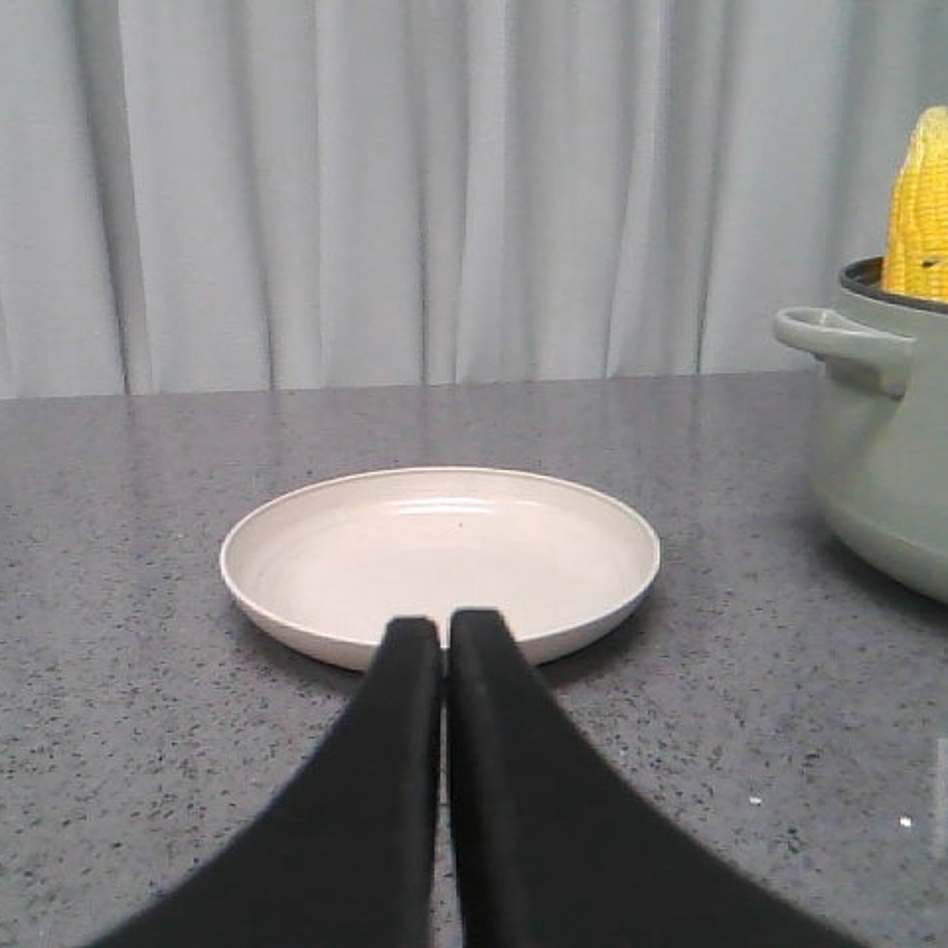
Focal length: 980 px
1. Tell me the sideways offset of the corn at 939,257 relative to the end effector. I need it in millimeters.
From here, 234 millimeters to the right.
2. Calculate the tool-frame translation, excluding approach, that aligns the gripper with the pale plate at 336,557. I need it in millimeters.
Shift 44 millimeters to the left and 157 millimeters down.
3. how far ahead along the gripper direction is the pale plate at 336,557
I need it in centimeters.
Approx. 31.7 centimeters.
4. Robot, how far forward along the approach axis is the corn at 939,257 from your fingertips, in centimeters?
Approx. 34.5 centimeters.
